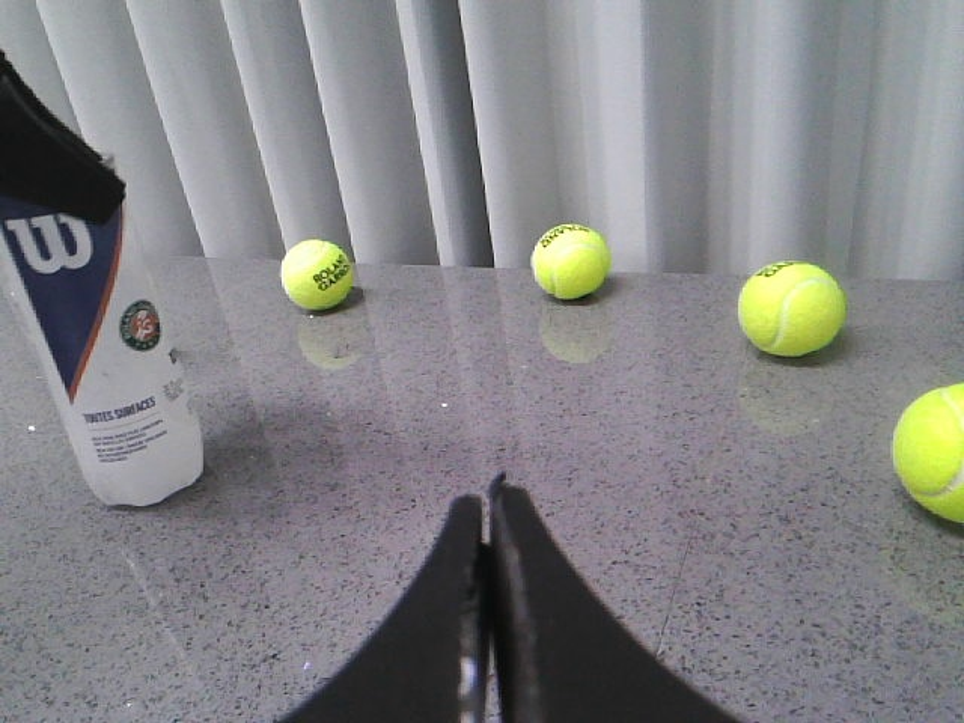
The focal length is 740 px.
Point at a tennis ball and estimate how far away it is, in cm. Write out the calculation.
Location: (791, 308)
Edge pixels: (792, 261), (792, 356)
Apparent size = 356 - 261 = 95 px
Actual size ≈ 6.4 cm
Depth = focal length × actual size / apparent size = 740 × 6.4 / 95 = 49.9 cm
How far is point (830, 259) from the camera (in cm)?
67.3
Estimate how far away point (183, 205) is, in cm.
98.1
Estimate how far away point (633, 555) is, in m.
0.375
